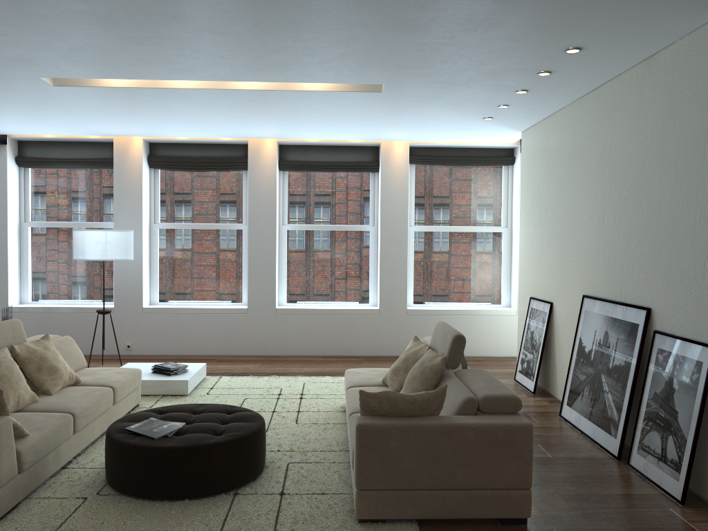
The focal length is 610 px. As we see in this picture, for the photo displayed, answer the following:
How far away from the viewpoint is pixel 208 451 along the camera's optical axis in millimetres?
3737

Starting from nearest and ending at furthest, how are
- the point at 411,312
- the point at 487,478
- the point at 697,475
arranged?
the point at 487,478 < the point at 697,475 < the point at 411,312

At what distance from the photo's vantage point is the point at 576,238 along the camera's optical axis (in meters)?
5.88

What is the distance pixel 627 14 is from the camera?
12.2 ft

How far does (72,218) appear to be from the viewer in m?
8.81

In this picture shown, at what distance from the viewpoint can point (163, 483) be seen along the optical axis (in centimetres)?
368

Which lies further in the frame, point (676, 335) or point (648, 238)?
point (648, 238)

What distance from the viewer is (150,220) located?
8.80m

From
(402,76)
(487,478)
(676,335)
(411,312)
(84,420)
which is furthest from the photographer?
(411,312)

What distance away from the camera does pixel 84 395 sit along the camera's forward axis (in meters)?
4.78

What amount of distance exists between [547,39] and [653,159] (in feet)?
3.94

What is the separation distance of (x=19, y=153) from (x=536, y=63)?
728 centimetres

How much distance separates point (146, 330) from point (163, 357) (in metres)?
0.44

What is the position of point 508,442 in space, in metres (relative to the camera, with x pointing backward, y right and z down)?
(-3.43, 0.86, 0.99)

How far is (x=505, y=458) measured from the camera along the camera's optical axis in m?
3.43

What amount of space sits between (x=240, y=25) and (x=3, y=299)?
6.37m

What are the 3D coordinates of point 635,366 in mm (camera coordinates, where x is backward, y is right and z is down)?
(-4525, 2079, 742)

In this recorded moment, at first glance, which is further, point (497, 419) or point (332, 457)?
point (332, 457)

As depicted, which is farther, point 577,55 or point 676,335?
point 577,55

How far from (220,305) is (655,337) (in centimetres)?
607

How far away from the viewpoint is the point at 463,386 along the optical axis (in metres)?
3.88

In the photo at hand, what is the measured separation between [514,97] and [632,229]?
1.81 m

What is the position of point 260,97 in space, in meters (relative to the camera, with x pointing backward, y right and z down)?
(-5.96, -0.91, -1.63)
